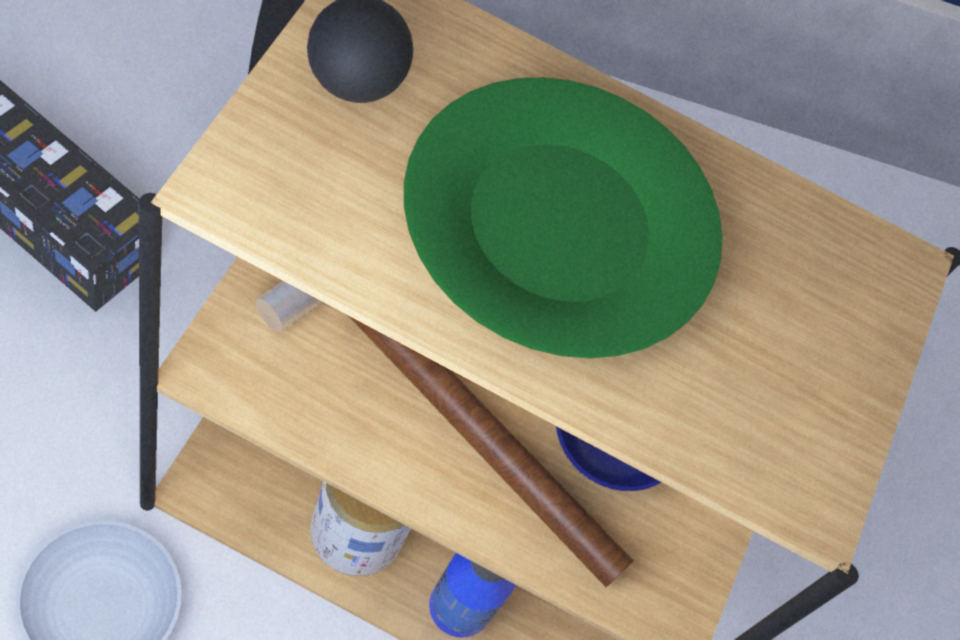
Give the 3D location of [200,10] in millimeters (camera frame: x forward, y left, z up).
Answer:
(1305, 266, 294)

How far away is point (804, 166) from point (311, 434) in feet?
2.269

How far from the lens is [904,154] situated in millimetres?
1558

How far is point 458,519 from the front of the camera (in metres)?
0.881

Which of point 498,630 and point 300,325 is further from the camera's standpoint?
point 498,630

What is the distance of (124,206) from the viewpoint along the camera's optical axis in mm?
1110

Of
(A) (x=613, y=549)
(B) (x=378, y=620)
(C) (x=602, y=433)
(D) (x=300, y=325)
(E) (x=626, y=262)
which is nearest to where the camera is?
(C) (x=602, y=433)

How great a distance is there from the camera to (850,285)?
2.512 ft

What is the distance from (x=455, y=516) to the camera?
0.881m

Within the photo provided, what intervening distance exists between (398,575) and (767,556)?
1.047ft

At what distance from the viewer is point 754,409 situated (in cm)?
71.4

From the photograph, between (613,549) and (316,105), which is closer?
(316,105)

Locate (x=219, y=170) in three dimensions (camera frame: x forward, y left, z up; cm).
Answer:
(71.3, 13.5, 7.8)

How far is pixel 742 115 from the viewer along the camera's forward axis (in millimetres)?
1560

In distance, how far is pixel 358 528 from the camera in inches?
38.49

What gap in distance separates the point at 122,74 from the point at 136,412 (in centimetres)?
33.7

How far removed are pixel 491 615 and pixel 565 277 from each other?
1.280 ft
